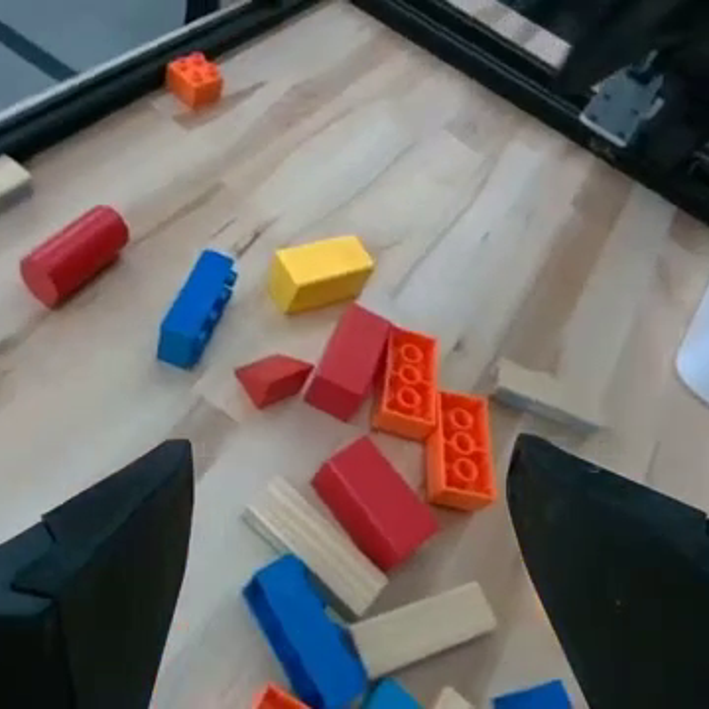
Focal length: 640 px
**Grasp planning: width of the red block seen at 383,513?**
3.9 cm

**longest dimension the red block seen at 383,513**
6.0 cm

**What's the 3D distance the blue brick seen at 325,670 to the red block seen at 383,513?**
8.0 cm

